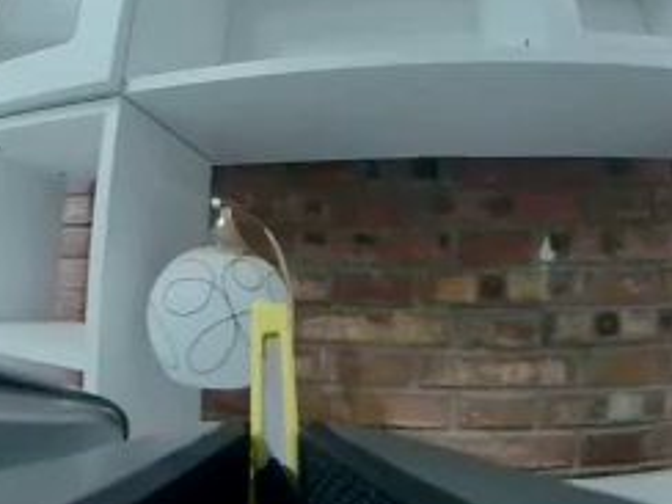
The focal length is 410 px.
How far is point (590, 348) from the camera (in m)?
0.489
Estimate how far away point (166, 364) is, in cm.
32.8
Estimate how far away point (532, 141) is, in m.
0.448
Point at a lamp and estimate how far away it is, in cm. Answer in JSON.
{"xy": [196, 307], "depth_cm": 31.4}
